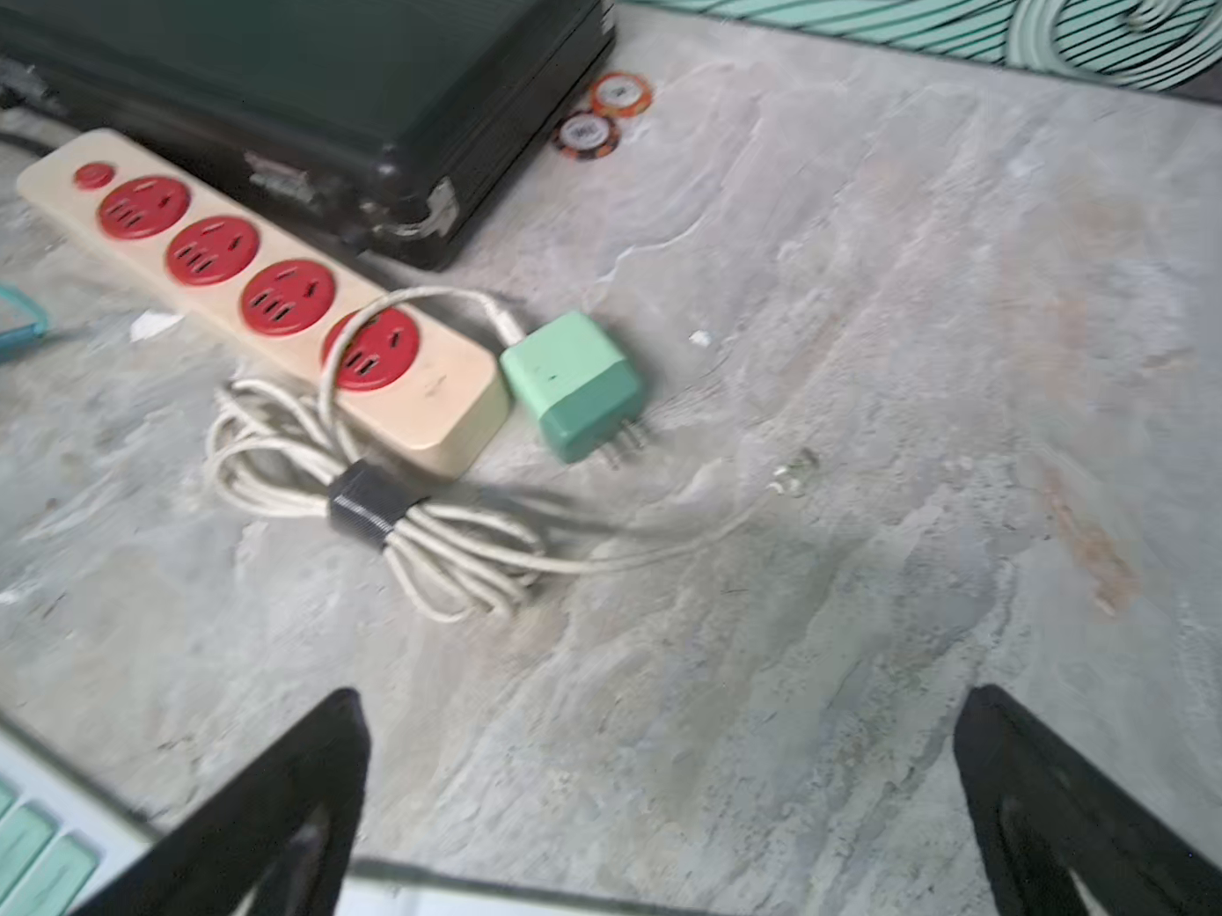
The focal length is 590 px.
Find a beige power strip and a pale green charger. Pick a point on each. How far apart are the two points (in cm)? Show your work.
Beige power strip: pixel (267, 296), depth ≈ 24.3 cm
Pale green charger: pixel (572, 386), depth ≈ 23.3 cm
Difference across the image ≈ 13.2 cm
Depth difference = 24.3 - 23.3 = 1.0 cm
Straight-line distance = √(difference across the image² + depth difference²) = √(13.2² + 1.0²) = 13.2 cm
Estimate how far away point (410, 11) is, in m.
0.293
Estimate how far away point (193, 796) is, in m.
0.181
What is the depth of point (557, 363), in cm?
23.9
